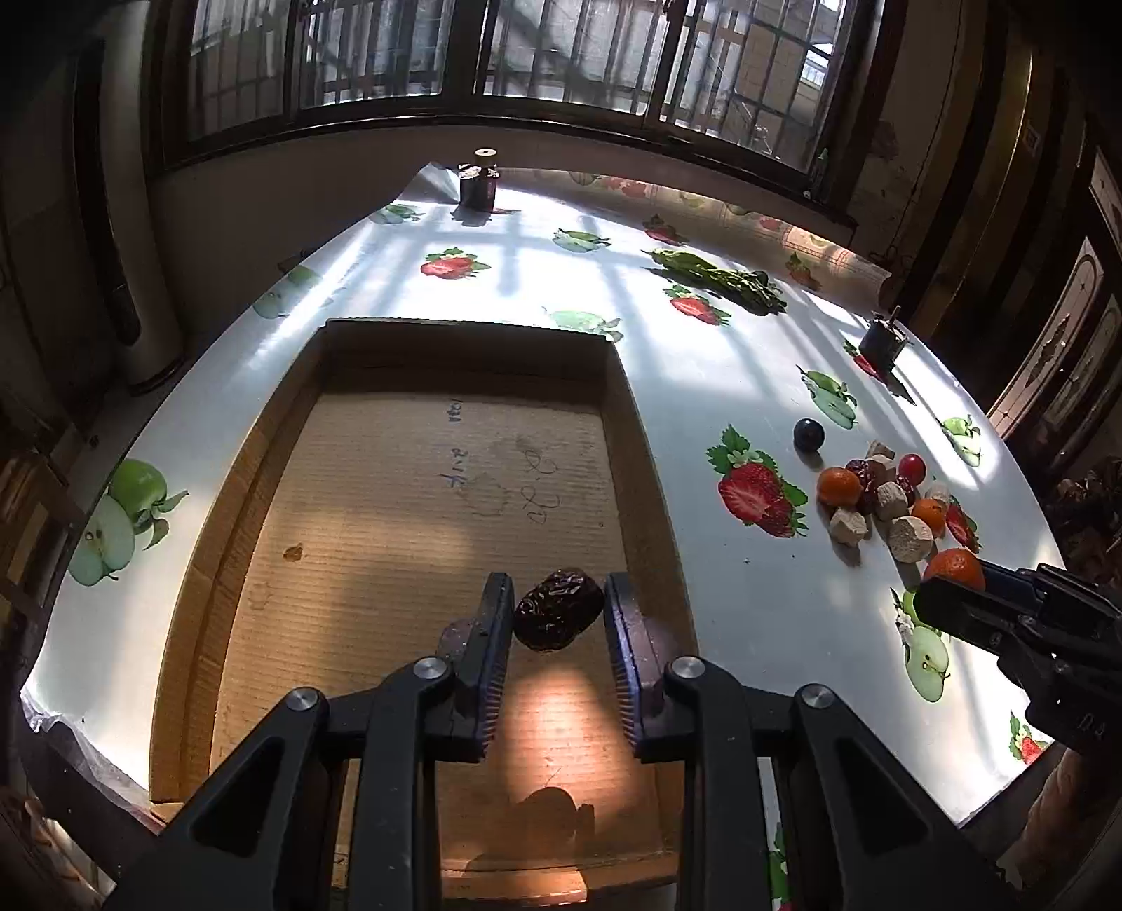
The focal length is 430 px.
> Determine the length of the dried date.
A) 1.2 cm
B) 0.7 cm
C) 2.8 cm
D) 1.8 cm
C
> How much distance separates the camera from the dried date?
A) 41.9 cm
B) 79.6 cm
C) 11.7 cm
D) 22.1 cm
C
> depth of the cardboard box
A) 23.7 cm
B) 10.1 cm
C) 6.6 cm
D) 15.5 cm
A
